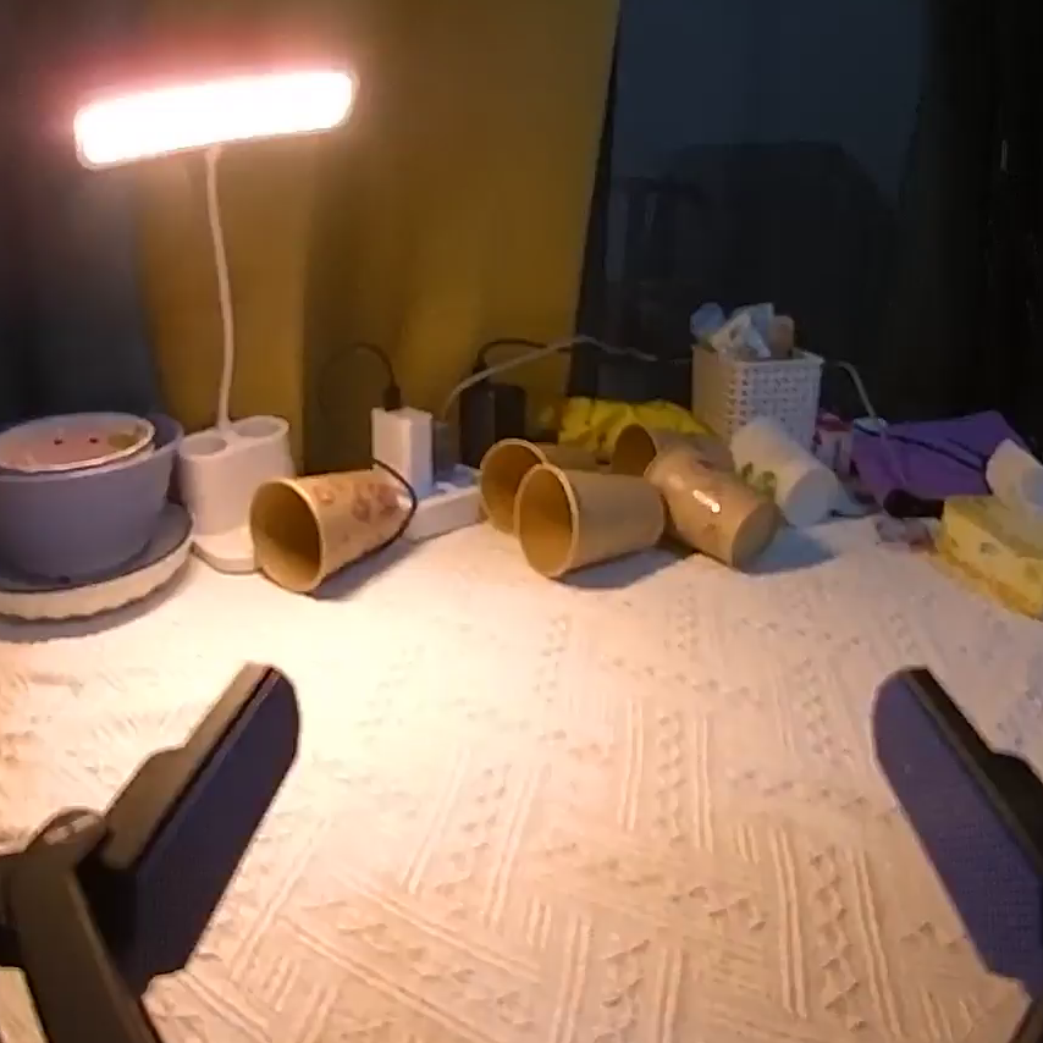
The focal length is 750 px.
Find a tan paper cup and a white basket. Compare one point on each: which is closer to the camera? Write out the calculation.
Tan paper cup: pixel (574, 517), depth ≈ 45.8 cm
White basket: pixel (730, 391), depth ≈ 64.6 cm
Compare the depths: 45.8 < 64.6
Answer: tan paper cup
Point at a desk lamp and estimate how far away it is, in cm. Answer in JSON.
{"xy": [194, 115], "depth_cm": 31.2}
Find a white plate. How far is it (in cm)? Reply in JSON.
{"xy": [11, 595], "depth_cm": 33.4}
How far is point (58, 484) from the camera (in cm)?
34.6
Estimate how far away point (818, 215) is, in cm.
104.5
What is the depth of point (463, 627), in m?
0.419
